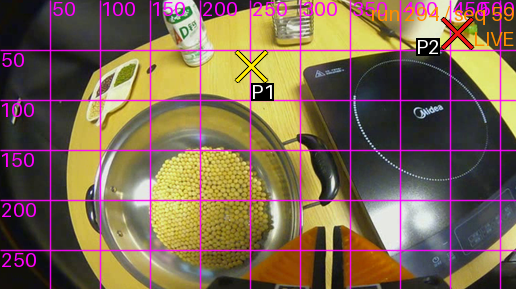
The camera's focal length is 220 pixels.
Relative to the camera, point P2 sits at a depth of 30.0 centimeters.
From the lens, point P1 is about 37.9 centimeters away.
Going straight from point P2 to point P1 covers 52.4 centimeters.
